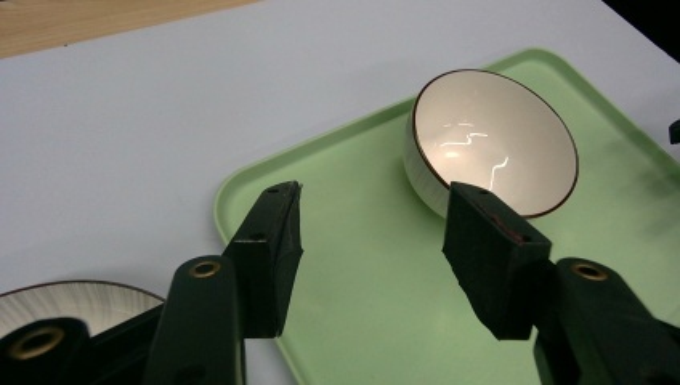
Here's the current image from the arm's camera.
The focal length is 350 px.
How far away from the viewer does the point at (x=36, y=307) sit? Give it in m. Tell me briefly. 0.221 m, roughly.
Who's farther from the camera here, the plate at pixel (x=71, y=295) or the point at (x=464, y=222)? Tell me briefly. I'd go with the plate at pixel (x=71, y=295).
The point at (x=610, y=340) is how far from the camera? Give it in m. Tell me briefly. Maybe 0.054 m.
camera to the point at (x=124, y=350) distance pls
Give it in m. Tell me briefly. Roughly 0.066 m.
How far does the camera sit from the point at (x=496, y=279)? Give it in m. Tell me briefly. Depth: 0.081 m.
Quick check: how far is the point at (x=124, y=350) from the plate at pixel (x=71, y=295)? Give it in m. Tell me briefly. It's about 0.214 m.
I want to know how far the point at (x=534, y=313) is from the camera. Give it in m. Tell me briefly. Approximately 0.078 m.
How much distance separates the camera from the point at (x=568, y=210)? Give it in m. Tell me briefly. Close to 0.351 m.
